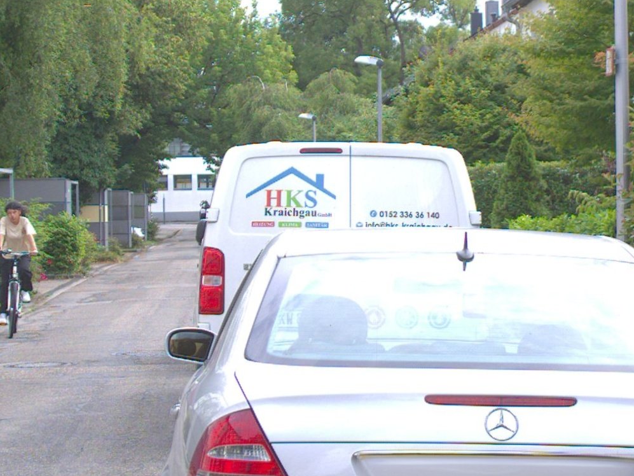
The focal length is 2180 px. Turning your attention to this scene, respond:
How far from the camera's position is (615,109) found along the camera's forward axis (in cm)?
1920

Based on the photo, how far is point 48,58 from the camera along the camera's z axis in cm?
5156

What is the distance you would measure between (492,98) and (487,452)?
2995cm

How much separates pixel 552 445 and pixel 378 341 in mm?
1925

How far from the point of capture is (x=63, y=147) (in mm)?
54081

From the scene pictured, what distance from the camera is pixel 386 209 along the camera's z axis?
13.3 metres

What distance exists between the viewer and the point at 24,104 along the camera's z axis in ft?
167

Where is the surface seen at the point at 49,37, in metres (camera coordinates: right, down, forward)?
(-6.28, -4.67, 51.00)

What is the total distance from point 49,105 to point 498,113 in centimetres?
1904

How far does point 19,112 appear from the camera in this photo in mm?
49922

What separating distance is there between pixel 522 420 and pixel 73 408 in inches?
451

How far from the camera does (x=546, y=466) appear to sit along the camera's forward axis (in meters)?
5.48

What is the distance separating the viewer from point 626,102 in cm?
1911

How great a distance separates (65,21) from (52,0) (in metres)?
1.28

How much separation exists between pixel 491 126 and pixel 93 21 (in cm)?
1645

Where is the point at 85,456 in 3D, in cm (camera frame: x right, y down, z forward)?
(-143, 134, 1347)

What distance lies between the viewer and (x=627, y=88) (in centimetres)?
1942

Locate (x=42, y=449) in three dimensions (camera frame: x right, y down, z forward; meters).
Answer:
(-1.72, 1.32, 13.72)
